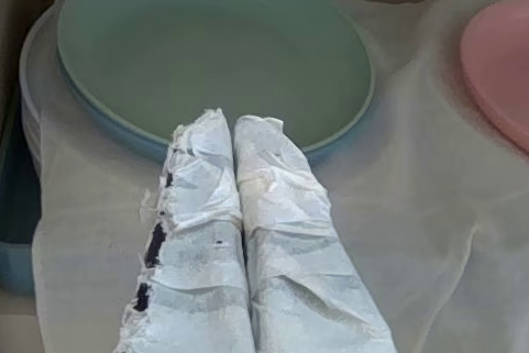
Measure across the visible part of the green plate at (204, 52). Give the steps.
True span ≈ 19.5 cm
Endpoints: (58, 53), (365, 51)
Span in the image = √((365 − 58)² + (53 − 51)²) = 307 px
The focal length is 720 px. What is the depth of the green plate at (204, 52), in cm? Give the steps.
Depth = focal length × true span / span in the image = 720 × 19.5 / 307 = 45.7 cm
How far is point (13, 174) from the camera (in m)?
0.395
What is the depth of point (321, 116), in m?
0.426
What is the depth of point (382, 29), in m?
0.515
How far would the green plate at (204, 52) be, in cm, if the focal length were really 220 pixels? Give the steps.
Depth = focal length × true span / span in the image = 220 × 19.5 / 307 = 14.0 cm
